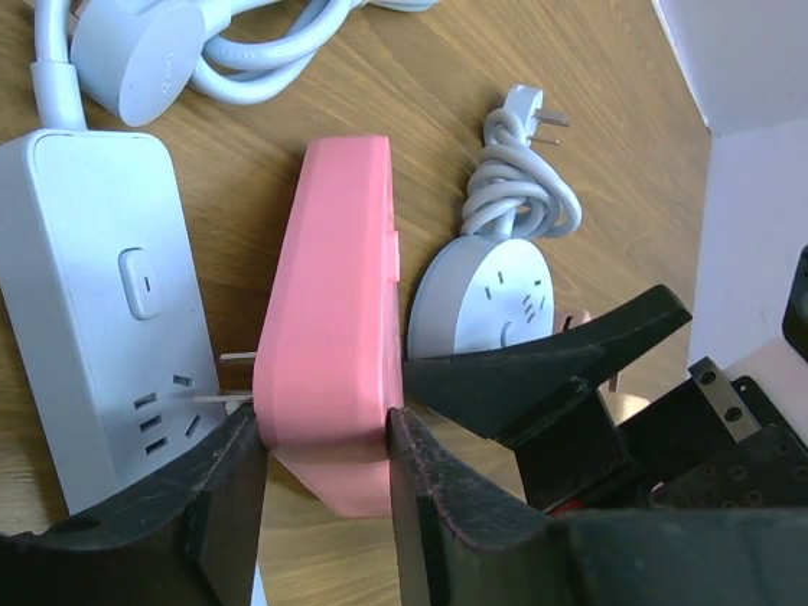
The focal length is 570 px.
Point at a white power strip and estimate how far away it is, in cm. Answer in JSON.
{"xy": [78, 208], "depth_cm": 12.9}
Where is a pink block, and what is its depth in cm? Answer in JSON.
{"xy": [328, 354], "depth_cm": 13.9}
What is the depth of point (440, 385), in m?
0.246
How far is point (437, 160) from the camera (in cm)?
29.0
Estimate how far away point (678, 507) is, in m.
0.197
